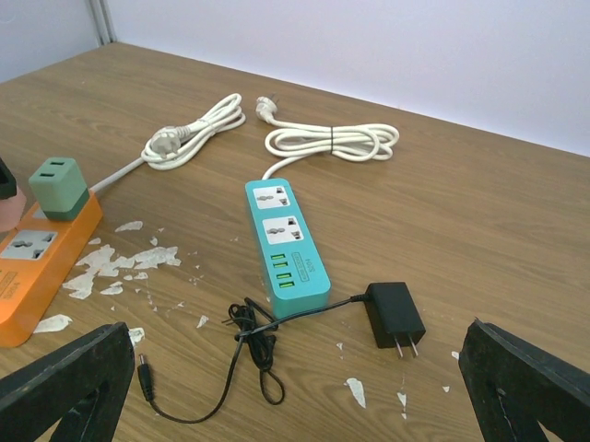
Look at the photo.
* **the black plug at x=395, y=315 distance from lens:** 0.289 metres
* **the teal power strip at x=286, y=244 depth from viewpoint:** 0.331 metres
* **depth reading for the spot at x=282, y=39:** 0.650 metres
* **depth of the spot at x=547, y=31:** 0.497 metres
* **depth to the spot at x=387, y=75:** 0.617 metres
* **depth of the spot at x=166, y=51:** 0.762 metres
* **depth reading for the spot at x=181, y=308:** 0.310 metres
